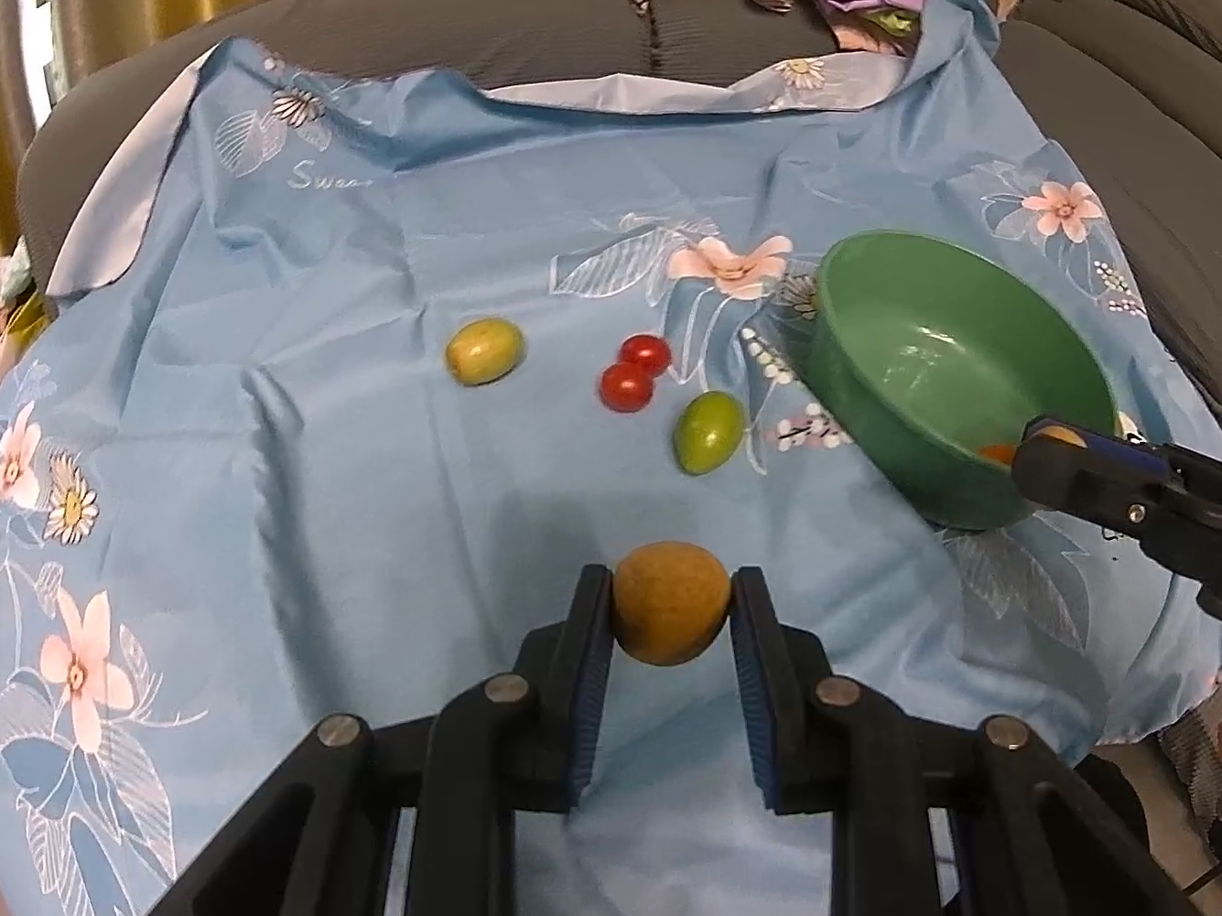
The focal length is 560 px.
### If the robot picked up the yellow-green fruit at (674, 589), which horizontal direction would it need to carry it to reach the green bowl at (933, 358)?
right

### Using the tomato at (628, 387) as the anchor, say whether the blue floral cloth at (246, 520) is right or left of it in the image.
left

### Look at the green fruit at (709, 428): is the blue floral cloth at (246, 520) to its left or its right in the photo?
left

### Direction in the image for moving the yellow-green fruit at (674, 589) to the green fruit at (709, 428)? Answer up or down.
up

### To be at the blue floral cloth at (246, 520), must the green bowl at (933, 358) go farther from the camera or closer to it?
closer

### Is the yellow-green fruit at (674, 589) closer to the camera than the tomato at (628, 387)? Answer closer if so, farther if not.
closer

### Considering only width, is the yellow-green fruit at (674, 589) narrow enough to pass between fingers opened to 4 centimetres? Yes or no?
yes

